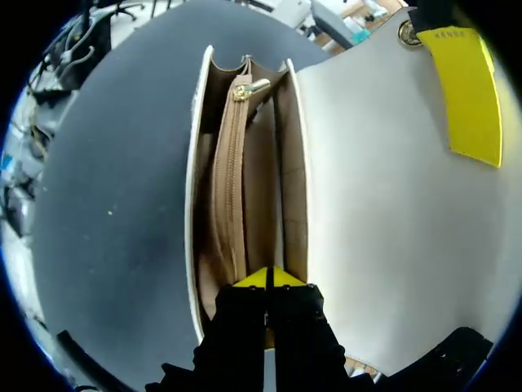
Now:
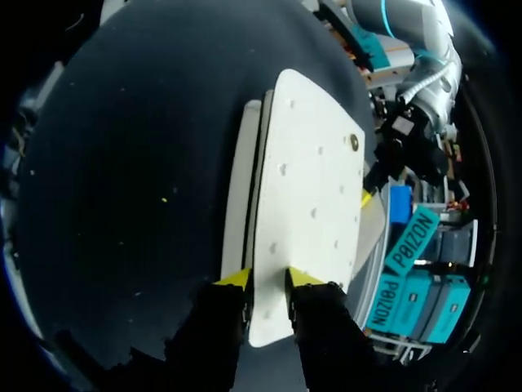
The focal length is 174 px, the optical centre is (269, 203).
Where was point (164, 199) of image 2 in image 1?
[109, 212]
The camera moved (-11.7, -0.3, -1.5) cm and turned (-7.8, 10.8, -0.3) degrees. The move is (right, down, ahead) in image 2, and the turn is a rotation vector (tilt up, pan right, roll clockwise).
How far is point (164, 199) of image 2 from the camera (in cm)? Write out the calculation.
Same point in image 1: (109, 212)
Lens distortion: too large to triangulate
Depth by eye ≈ 10.6 cm
